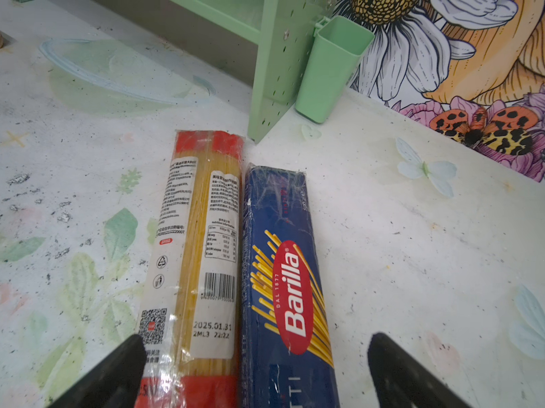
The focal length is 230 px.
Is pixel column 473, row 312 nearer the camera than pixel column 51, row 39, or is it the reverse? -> pixel column 473, row 312
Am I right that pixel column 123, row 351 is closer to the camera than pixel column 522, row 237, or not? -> yes
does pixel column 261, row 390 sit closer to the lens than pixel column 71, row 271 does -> yes
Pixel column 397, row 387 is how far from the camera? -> 7.6 cm
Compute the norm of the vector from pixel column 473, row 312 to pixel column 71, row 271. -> 41.2 cm
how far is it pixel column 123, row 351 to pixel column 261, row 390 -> 11.3 cm
